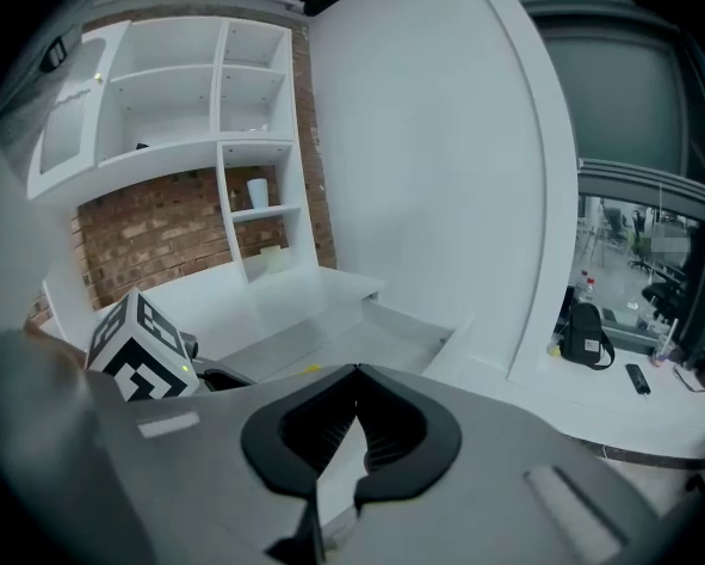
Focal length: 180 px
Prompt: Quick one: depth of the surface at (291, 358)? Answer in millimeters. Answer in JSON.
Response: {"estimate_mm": 403}

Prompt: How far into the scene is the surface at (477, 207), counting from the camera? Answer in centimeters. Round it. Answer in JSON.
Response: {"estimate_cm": 48}

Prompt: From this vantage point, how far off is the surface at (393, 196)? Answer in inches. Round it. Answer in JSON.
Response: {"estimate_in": 28}

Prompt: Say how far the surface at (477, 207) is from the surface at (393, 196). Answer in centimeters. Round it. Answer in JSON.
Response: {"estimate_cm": 35}

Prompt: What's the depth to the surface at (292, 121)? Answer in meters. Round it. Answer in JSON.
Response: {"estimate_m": 0.53}

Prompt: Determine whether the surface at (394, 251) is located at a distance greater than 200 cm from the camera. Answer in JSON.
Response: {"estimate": false}

